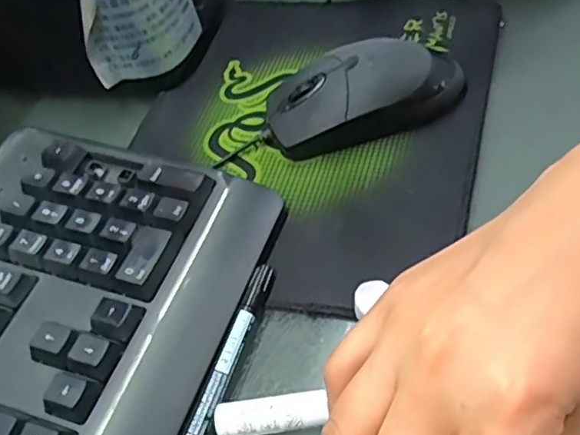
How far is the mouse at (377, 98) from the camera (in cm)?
32.8
